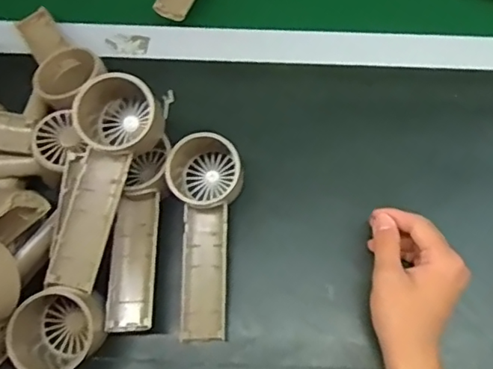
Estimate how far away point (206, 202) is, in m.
0.405
